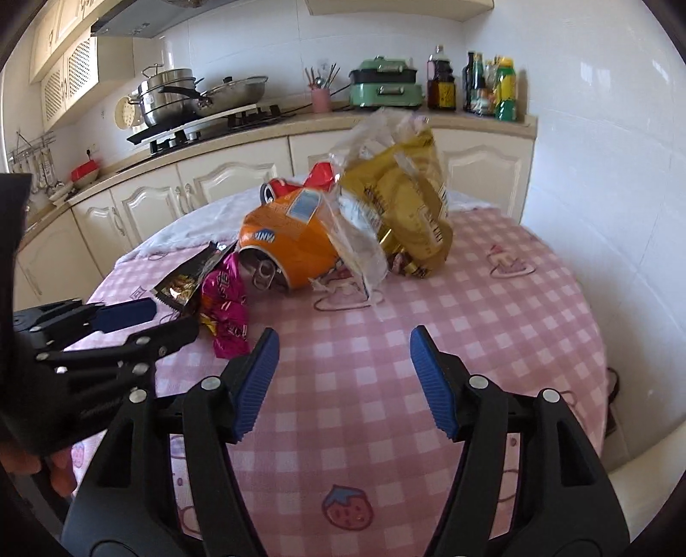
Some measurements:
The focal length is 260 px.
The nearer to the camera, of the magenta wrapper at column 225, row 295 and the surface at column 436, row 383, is the surface at column 436, row 383.
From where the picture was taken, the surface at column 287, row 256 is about 185 millimetres away.
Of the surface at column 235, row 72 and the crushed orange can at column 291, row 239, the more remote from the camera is the surface at column 235, row 72.
